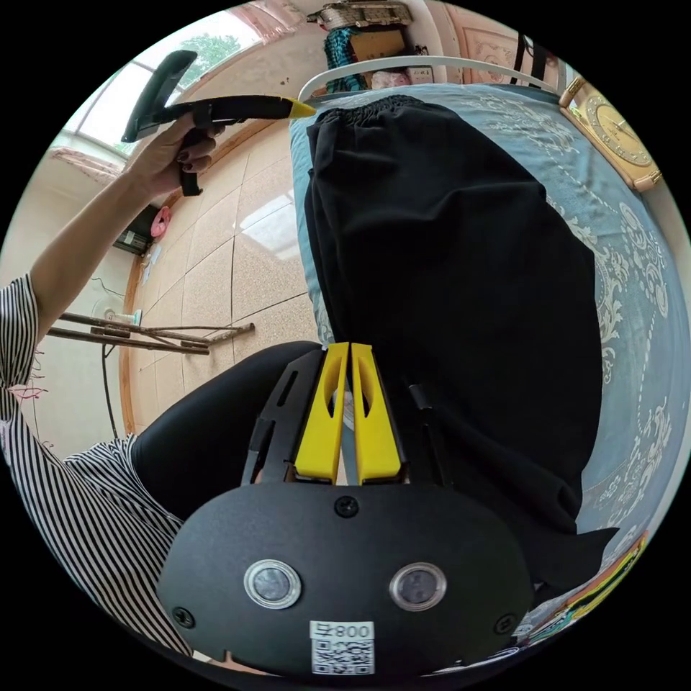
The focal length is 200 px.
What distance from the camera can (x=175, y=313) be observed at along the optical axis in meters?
1.492
